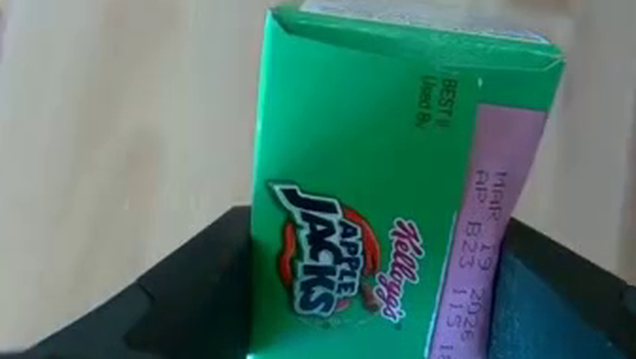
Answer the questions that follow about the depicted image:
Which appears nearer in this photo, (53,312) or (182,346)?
(182,346)

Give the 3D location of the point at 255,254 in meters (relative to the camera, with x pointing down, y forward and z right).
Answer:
(0.011, 0.091, -0.009)

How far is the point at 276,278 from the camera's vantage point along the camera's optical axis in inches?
3.63

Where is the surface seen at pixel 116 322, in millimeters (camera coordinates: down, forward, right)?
(15, 65, -21)

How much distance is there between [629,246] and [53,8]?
13.29 inches

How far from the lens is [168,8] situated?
0.24 metres

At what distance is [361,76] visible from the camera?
0.08 m

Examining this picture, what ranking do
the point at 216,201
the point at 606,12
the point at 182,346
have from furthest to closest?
1. the point at 606,12
2. the point at 216,201
3. the point at 182,346

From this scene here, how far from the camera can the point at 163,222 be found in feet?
0.81

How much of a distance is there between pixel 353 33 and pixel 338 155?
17mm

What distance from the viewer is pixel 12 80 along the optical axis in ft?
0.83

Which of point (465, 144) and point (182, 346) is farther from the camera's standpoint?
point (465, 144)

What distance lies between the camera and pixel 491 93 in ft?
0.26

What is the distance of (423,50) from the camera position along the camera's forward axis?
79 mm

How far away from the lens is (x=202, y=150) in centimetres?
24.4

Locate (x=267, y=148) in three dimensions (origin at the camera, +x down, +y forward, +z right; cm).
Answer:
(-0.4, 8.6, -0.7)

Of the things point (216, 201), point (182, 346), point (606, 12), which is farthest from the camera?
point (606, 12)

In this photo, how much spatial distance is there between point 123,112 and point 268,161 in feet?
0.58

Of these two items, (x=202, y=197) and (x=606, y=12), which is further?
(x=606, y=12)

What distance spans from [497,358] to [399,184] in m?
0.03

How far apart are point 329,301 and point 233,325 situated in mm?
16

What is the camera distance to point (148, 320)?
0.215 feet

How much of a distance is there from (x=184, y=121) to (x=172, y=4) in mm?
48
